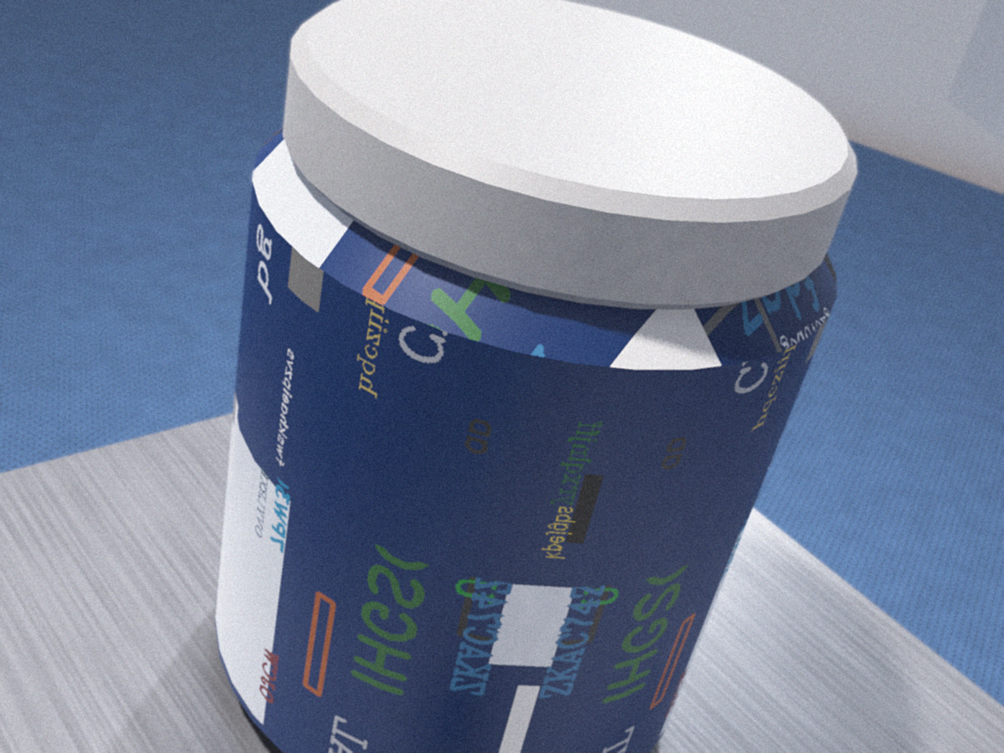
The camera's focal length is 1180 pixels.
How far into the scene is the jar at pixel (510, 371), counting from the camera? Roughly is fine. 139 millimeters
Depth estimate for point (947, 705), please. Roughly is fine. 235 millimeters
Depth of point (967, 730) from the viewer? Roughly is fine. 230 millimeters
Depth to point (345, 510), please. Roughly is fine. 158 millimeters
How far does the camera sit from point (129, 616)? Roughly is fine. 214 millimeters
